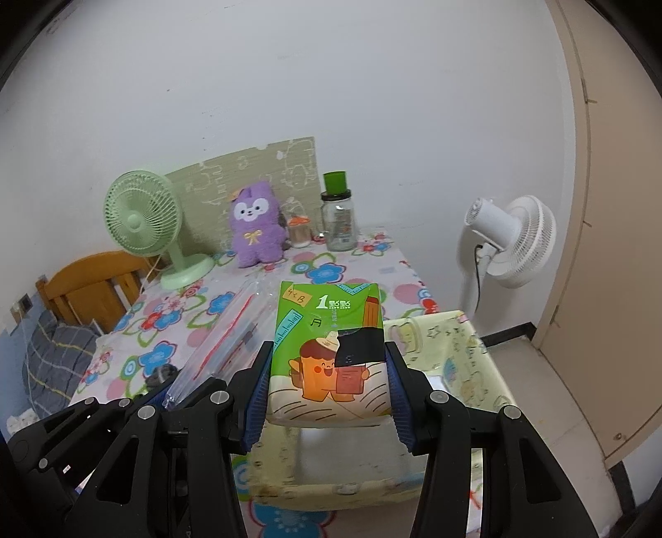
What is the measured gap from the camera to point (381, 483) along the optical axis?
114 mm

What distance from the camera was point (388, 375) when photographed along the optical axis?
0.10 m

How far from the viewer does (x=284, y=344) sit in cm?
10.8

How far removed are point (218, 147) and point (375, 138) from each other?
0.43m

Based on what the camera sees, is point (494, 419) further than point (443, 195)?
No

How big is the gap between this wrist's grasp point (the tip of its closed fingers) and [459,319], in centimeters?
16.3

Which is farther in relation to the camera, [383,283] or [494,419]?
[383,283]

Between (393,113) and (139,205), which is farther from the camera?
(393,113)

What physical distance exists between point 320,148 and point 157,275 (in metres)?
0.61

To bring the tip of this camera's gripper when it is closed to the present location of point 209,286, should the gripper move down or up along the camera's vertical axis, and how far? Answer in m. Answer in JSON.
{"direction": "up", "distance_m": 0.030}

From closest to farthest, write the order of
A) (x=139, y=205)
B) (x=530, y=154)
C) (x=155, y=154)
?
(x=139, y=205) < (x=155, y=154) < (x=530, y=154)

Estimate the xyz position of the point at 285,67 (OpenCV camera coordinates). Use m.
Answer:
(-0.112, -0.561, 0.477)

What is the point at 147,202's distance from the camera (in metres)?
0.42

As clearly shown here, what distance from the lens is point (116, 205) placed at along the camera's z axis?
0.40 metres

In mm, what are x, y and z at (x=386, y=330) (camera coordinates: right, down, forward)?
(55, 45, 237)

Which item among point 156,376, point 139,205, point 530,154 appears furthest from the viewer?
point 530,154

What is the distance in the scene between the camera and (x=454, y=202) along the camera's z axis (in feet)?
2.32

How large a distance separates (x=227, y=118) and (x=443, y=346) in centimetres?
70.4

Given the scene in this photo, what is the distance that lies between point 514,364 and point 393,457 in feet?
3.92

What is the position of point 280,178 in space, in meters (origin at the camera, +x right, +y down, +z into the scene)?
(-0.132, -0.284, 0.645)

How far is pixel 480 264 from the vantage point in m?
0.65

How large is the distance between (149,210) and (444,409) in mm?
593

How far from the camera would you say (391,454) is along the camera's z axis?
0.666ft

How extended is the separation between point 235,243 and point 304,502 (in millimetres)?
582

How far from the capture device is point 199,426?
0.06 meters

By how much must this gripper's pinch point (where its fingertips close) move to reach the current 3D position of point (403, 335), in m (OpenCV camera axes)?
(0.072, 0.015, 0.112)

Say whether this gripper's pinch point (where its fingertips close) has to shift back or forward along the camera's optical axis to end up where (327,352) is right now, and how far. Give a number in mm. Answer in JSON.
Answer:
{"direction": "back", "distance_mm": 23}
